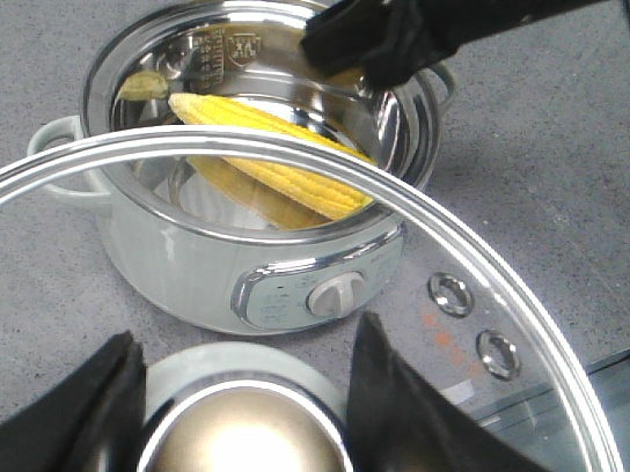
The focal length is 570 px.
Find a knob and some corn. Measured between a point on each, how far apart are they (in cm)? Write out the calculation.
Knob: at (335, 297), depth ~ 35.1 cm
Corn: at (324, 196), depth ~ 37.5 cm
Difference across the image ~ 6.6 cm
Depth difference = 37.5 - 35.1 = 2.4 cm
Total distance = sqrt(difference across the image**2 + depth difference**2) = sqrt(6.6**2 + 2.4**2) = 7.0 cm
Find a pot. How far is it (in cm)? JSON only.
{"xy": [170, 230], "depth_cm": 32.5}
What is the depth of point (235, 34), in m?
0.453
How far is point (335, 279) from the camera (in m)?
0.345
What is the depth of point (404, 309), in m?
0.454
